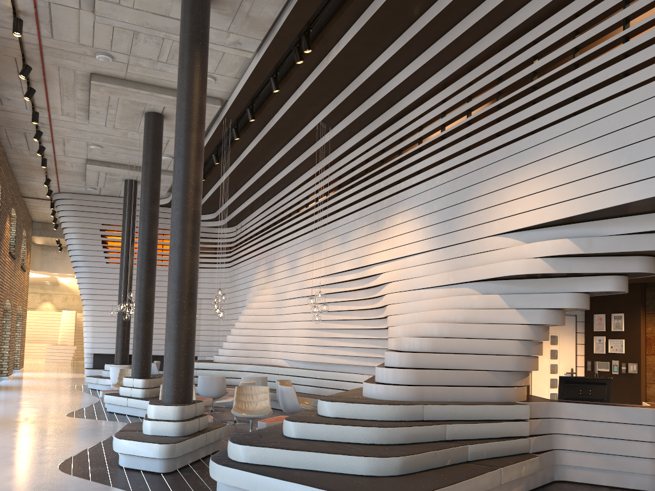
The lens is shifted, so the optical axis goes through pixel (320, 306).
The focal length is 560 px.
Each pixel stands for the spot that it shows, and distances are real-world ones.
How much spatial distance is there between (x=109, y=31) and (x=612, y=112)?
7.21 m

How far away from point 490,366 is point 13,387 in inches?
555

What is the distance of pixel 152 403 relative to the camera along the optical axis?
690 centimetres

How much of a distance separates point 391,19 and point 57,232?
20.4 meters

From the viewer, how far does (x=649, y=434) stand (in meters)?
6.14

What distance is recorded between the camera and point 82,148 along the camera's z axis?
1404 cm

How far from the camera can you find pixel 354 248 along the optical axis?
33.9 feet

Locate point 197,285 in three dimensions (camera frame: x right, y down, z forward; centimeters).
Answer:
(-157, -27, 714)

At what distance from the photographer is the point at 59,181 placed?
17.1 metres

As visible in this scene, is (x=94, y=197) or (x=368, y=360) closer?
(x=368, y=360)

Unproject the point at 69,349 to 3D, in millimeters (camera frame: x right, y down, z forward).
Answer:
(-13207, 2254, 29610)

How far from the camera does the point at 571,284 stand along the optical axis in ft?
20.6

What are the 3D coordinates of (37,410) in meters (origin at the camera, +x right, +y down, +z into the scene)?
(-5.61, 2.05, 11.16)

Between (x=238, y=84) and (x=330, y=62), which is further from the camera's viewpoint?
(x=238, y=84)

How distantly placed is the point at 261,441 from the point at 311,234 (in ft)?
24.5

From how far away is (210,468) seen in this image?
5.38 metres

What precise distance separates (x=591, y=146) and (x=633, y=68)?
75cm

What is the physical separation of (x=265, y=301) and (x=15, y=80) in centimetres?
726

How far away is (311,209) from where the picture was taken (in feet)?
41.8

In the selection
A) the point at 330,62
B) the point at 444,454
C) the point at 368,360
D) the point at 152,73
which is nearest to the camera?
the point at 444,454

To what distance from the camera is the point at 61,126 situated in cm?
1261

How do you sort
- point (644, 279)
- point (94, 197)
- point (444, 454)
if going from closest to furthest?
point (444, 454)
point (644, 279)
point (94, 197)
